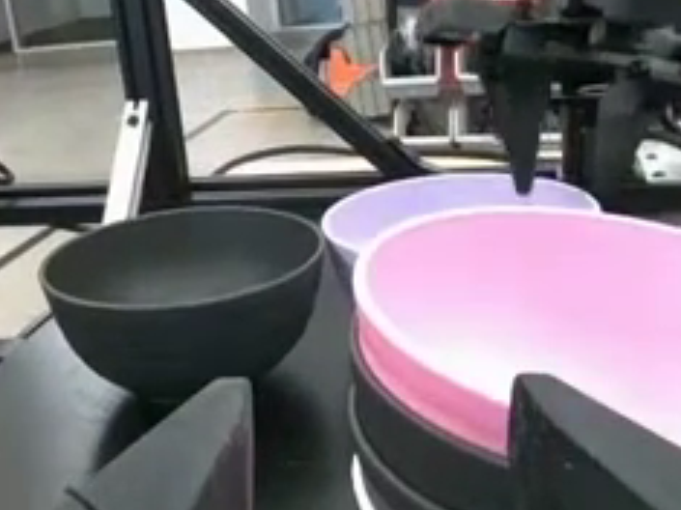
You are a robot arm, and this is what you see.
<question>Out of point [224, 505] and point [505, 268], which one is the farther away?
A. point [224, 505]
B. point [505, 268]</question>
<answer>B</answer>
<question>I'd like the distance from the camera to point [470, 233].
A. 47.6 cm
B. 32.2 cm
C. 70.3 cm</question>
<answer>B</answer>
<question>Is point [540, 340] located more distant from the camera compared to point [294, 204]?
A. Yes
B. No</question>
<answer>B</answer>
<question>Of the two, point [604, 65] and point [178, 186], which one is farther back?
A. point [604, 65]
B. point [178, 186]</question>
<answer>B</answer>
<question>Compute the norm of the vector from point [470, 233] to point [540, 340].
A. 7.9 cm
B. 4.7 cm
C. 2.8 cm
D. 1.6 cm</question>
<answer>B</answer>
<question>Distance, point [294, 204] to point [505, 268]?
A. 88.0 cm
B. 168.5 cm
C. 45.9 cm</question>
<answer>C</answer>
<question>What's the as-the-crow-flies distance from point [178, 186] to point [224, 505]?
A. 21.0 cm
B. 73.4 cm
C. 11.2 cm
D. 39.2 cm</question>
<answer>B</answer>
